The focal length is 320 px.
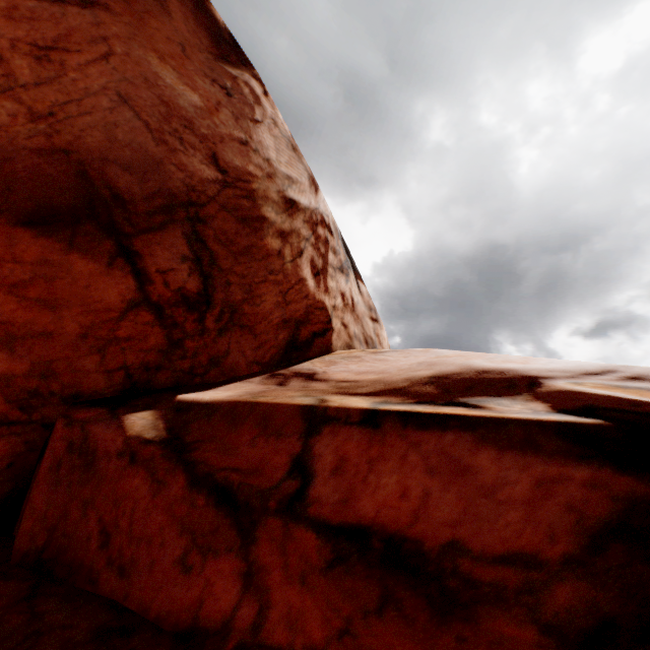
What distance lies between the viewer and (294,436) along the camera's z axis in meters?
3.71

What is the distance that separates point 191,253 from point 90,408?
2.81 metres

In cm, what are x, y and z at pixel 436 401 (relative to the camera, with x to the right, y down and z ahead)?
(126, 87, 367)

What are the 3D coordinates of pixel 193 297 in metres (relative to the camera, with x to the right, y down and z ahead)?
(-2.31, -0.49, 5.71)

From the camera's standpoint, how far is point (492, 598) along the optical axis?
2189 millimetres

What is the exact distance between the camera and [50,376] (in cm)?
502

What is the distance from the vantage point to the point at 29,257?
4.49 m

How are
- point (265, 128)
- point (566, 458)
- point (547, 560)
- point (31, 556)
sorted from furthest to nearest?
point (265, 128) → point (31, 556) → point (566, 458) → point (547, 560)

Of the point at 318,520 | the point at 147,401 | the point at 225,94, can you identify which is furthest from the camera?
the point at 225,94

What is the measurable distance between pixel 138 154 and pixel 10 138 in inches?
63.7

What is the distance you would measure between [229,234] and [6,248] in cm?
303

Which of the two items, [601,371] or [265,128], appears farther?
[265,128]

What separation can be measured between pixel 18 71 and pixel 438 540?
8264 millimetres

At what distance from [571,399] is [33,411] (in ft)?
23.5

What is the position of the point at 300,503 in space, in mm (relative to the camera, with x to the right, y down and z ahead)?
(-238, 1706, 3111)

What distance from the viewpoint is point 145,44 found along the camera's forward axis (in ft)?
20.0

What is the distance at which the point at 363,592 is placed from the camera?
8.16 feet

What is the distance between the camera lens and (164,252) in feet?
17.3

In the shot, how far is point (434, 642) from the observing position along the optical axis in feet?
7.09

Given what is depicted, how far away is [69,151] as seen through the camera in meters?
4.88

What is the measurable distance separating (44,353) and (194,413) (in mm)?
2504

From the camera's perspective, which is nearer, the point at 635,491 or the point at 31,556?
the point at 635,491

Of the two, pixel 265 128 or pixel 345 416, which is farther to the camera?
pixel 265 128
